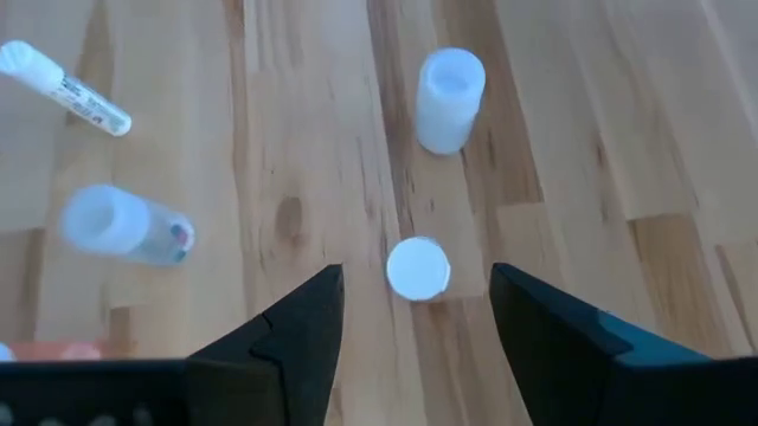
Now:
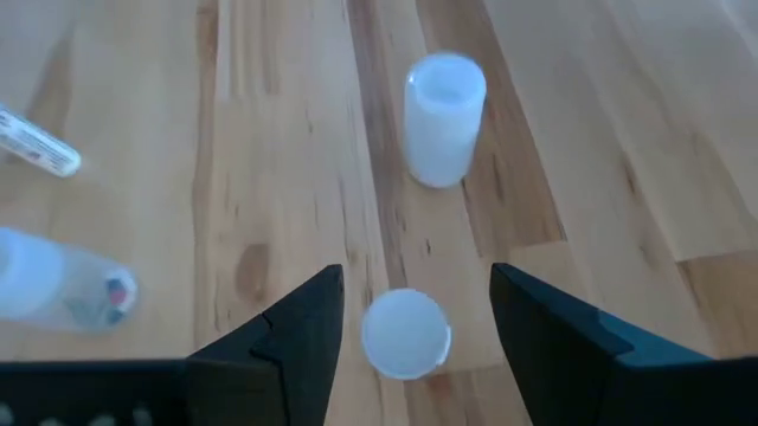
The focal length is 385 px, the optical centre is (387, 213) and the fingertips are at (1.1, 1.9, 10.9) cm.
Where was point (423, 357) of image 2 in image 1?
[428, 287]
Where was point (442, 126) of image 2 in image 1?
[448, 111]
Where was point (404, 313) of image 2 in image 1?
[415, 256]
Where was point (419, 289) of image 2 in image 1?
[425, 236]
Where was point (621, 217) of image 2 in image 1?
[588, 182]
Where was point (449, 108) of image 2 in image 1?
[454, 96]
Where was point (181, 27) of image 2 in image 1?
out of view
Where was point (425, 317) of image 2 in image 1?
[431, 259]
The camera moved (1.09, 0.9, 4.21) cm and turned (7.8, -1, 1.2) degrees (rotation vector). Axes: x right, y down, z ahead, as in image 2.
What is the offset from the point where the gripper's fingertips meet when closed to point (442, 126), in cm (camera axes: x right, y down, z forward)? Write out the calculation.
In image 1: (448, 111)
Lens distortion: small
Corrected for the turn = (448, 111) rotated by (-7.8, 1, -1.2) degrees = (452, 164)
Disparity in y = 164 − 126 = 38 px
Pixels from centre = 164 − 213 = -49 px
Depth = (focal length × move down − pixels from centre × move ahead) / disparity = (385 × 0.9 − (-49) × 4.21) / 38 = (346.5 − (-206.29)) / 38 = 552.79 / 38 = 14.5 cm
Right of the camera = (x − centre x) × depth / focal length = (442 − 387) × 14.5 / 385 = 2.1 cm
Down from the camera = (y − centre y) × depth / focal length = (126 − 213) × 14.5 / 385 = -3.3 cm
Offset = (right, down, depth) − fingertips = (2.1, -3.3, 14.5) − (1.1, 1.9, 10.9) = (1.0, -5.2, 3.6) cm
Would the fingertips close on that exact spot? no
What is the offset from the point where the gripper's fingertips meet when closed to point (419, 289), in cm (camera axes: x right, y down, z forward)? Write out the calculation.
In image 1: (425, 236)
Lens distortion: small, but there's too little parallax to triangulate reliably
Estimated depth ≈ 18.1 cm
Right of the camera = (x − centre x) × depth / focal length = (419 − 387) × 18.1 / 385 = 1.5 cm
Down from the camera = (y − centre y) × depth / focal length = (289 − 213) × 18.1 / 385 = 3.6 cm
Offset = (right, down, depth) − fingertips = (1.5, 3.6, 18.1) − (1.1, 1.9, 10.9) = (0.4, 1.7, 7.2) cm
Would the fingertips close on that exact spot? no
